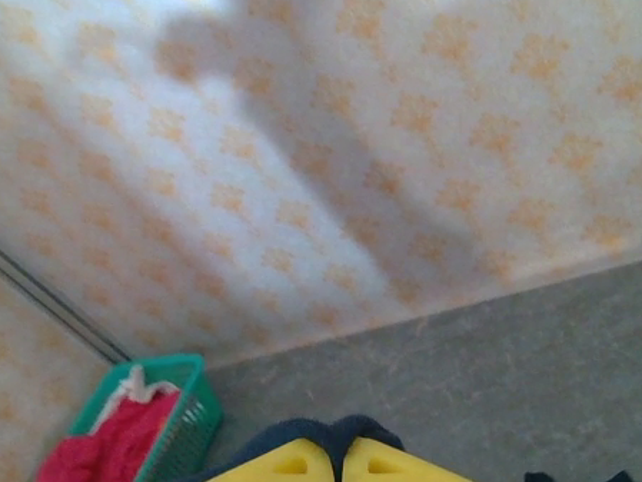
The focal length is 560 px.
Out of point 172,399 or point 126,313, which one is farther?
point 126,313

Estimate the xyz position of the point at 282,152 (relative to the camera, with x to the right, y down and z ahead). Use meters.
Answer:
(-0.048, -0.111, 0.707)

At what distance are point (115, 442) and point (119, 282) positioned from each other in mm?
256

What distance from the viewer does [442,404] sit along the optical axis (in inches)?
26.63

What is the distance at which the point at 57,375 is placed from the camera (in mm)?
971

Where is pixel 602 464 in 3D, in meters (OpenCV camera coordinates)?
(0.271, 0.214, 0.519)

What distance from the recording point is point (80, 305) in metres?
1.008

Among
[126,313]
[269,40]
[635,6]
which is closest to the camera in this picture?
[635,6]

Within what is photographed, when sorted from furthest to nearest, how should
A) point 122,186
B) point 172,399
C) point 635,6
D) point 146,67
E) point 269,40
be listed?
1. point 172,399
2. point 122,186
3. point 146,67
4. point 269,40
5. point 635,6

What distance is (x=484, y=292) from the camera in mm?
770

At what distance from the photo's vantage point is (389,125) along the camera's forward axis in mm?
650

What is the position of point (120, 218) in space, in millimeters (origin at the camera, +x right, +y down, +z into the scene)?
(-297, -34, 843)

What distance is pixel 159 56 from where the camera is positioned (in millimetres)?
654

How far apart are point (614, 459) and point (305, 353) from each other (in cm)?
49.1

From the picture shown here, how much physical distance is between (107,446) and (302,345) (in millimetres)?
343

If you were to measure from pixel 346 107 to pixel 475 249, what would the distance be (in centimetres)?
25.9

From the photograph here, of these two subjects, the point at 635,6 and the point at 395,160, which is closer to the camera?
the point at 635,6

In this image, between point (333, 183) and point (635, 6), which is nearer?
point (635, 6)

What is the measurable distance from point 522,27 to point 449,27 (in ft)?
0.234

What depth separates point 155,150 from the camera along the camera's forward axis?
0.746m

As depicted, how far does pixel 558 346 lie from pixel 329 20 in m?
0.448

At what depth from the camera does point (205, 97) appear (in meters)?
0.678

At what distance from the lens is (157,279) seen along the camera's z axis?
92.0cm
